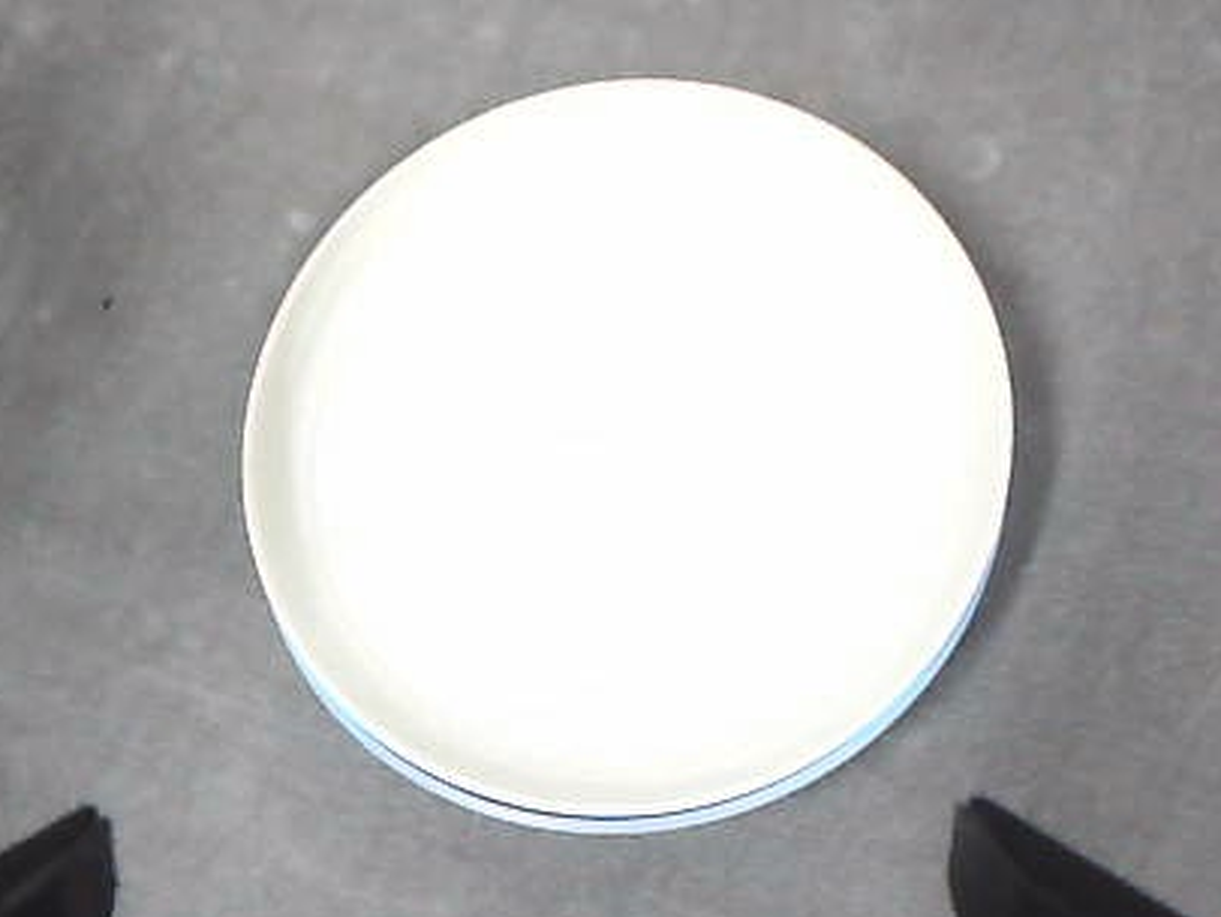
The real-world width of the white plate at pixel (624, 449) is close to 0.208 m.
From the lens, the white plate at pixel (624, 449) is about 0.387 m away.
